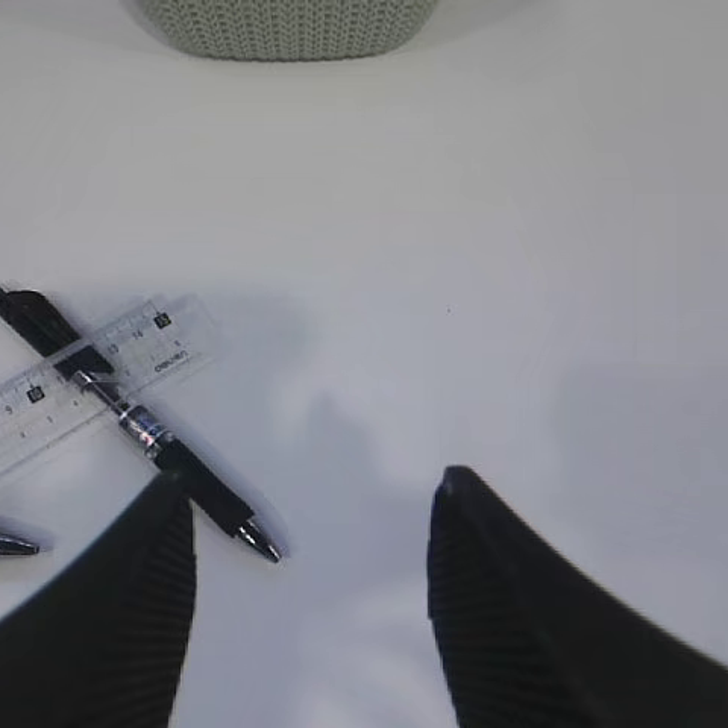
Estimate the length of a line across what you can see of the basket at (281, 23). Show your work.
Actual span ≈ 11.9 cm
Edge pixels: (147, 31), (419, 31)
Span in pixels = 419 - 147 = 272 px
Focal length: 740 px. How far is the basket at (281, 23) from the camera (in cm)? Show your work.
Depth = focal length · actual span / span in pixels = 740 · 11.9 / 272 = 32.4 cm
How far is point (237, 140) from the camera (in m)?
0.310
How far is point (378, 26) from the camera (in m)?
0.301
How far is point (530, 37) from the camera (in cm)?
32.9
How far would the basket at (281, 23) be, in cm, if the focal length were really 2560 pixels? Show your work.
Depth = focal length · actual span / span in pixels = 2560 · 11.9 / 272 = 112.0 cm
